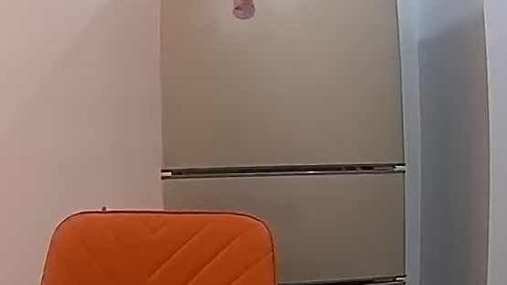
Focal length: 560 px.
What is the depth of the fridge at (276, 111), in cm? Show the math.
True size ≈ 51.2 cm
Opposite edges: (162, 113), (402, 110)
Size in pixels = √((402 − 162)² + (113 − 110)²) = 240 px
Distance from the camera = focal length × true size ÷ size in pixels = 560 × 51.2 ÷ 240 = 119.5 cm
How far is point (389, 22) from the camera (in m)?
1.183
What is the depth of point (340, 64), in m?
1.172
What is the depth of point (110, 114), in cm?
159.9
